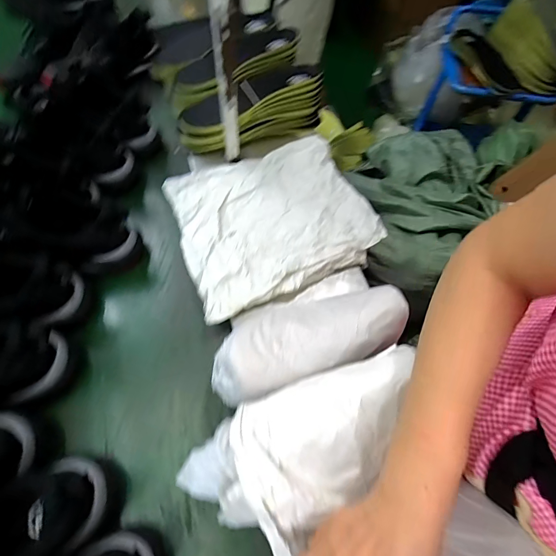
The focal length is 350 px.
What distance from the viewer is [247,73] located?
2.523ft

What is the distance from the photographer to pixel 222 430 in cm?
37.9

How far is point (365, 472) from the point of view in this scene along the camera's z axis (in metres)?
0.34

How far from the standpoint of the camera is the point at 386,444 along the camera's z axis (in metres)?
0.33

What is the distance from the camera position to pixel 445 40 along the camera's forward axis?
1.23 meters

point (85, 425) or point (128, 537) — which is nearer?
point (128, 537)

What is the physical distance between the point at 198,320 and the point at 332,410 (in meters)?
0.31

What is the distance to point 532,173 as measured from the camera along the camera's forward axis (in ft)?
2.80

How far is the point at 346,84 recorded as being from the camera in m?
1.84

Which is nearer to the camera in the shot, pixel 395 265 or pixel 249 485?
pixel 249 485

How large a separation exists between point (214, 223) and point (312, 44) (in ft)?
3.09

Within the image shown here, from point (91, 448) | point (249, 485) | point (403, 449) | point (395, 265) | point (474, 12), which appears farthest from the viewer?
point (474, 12)

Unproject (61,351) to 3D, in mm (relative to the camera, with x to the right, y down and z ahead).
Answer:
(-305, 104, 491)

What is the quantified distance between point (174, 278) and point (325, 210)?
30.2 cm

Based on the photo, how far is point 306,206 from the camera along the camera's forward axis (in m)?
0.66

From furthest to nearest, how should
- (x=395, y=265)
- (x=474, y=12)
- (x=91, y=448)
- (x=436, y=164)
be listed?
(x=474, y=12) → (x=436, y=164) → (x=395, y=265) → (x=91, y=448)

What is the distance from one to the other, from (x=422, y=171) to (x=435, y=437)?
99.1cm

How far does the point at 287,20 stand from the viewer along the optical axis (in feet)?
3.76

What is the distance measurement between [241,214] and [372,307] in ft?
1.09

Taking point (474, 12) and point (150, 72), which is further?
point (474, 12)

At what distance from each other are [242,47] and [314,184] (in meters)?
0.39

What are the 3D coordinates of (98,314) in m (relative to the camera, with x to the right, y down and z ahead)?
(-0.304, 0.061, 0.591)

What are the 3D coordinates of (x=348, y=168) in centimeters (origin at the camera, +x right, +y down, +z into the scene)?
(24.6, -38.1, 121.7)
